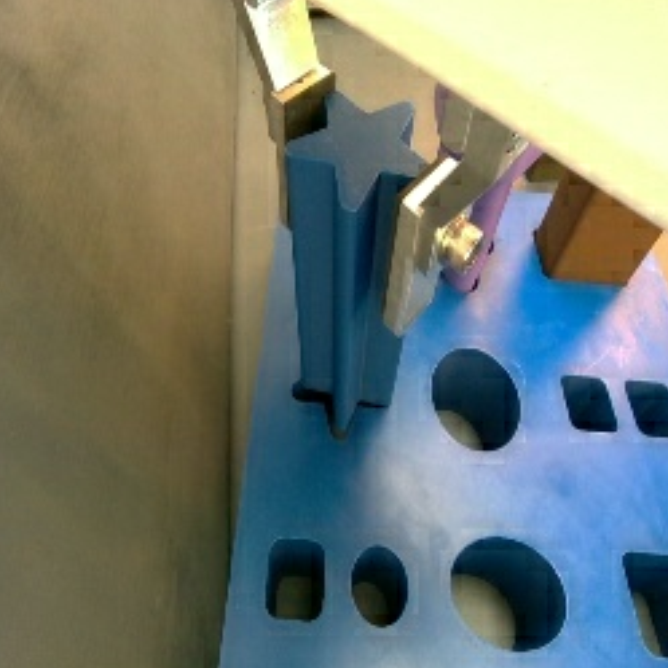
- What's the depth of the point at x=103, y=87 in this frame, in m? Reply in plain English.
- The point at x=103, y=87 is at a depth of 0.245 m.
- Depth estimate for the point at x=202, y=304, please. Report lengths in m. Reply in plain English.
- Along the camera's viewing axis, the point at x=202, y=304 is 0.254 m out.
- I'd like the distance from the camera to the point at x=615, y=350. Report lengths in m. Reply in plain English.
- In camera coordinates, the point at x=615, y=350 has a depth of 0.223 m.
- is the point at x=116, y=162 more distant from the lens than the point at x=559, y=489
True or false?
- true
